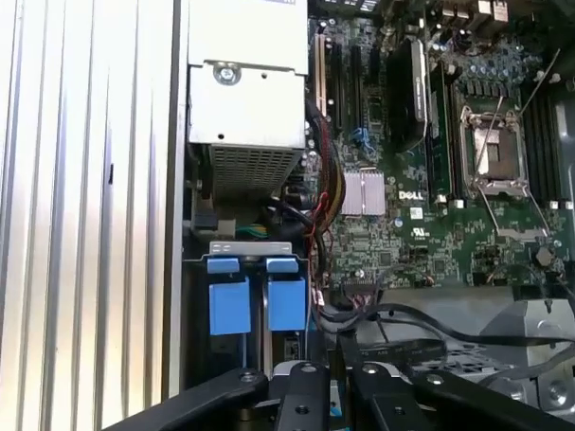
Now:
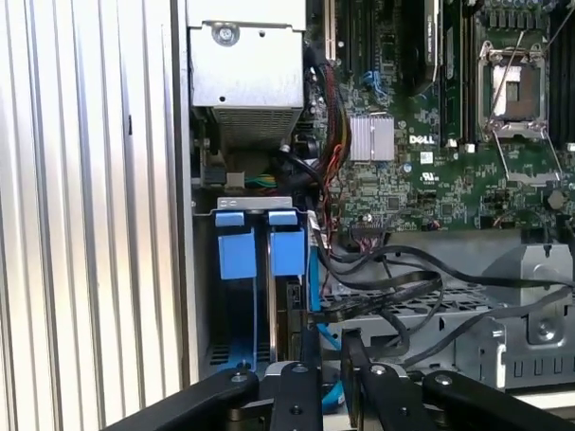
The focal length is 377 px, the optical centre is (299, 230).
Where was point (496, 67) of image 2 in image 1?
[477, 130]
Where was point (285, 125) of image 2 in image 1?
[281, 171]
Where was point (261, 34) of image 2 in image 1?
[263, 76]
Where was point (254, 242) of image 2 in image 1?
[248, 292]
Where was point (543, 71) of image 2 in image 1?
[519, 135]
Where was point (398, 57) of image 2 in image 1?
[385, 116]
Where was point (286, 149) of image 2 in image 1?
[278, 199]
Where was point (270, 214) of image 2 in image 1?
[268, 261]
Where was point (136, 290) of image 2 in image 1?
[103, 354]
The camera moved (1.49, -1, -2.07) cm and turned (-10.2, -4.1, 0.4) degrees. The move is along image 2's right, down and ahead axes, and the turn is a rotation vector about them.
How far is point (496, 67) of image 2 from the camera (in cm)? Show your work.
Match in image 1: (477, 130)
Lens distortion: small
Without the rotation = (477, 130) rotated by (10.2, 4.1, -0.4) degrees = (524, 46)
Disparity in x = 524 - 496 = 28 px
Pixels from centre = 524 - 299 = 225 px
Depth = (focal length * move right - pixels from centre * move ahead) / disparity = (377 * 1.49 - 225 * (-2.07)) / 28 = (561.73 - (-465.75)) / 28 = 1027.48 / 28 = 36.7 cm
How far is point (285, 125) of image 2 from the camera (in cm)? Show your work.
Match in image 1: (281, 171)
Lens distortion: small
Without the rotation = (281, 171) rotated by (10.2, 4.1, -0.4) degrees = (307, 100)
Disparity in y = 100 - 125 = -25 px
Pixels from centre = 100 - 230 = -130 px
Depth = (focal length * move down - pixels from centre * move ahead) / disparity = (377 * (-1) - (-130) * (-2.07)) / (-25) = (-377 - 269.1) / (-25) = -646.1 / (-25) = 25.8 cm
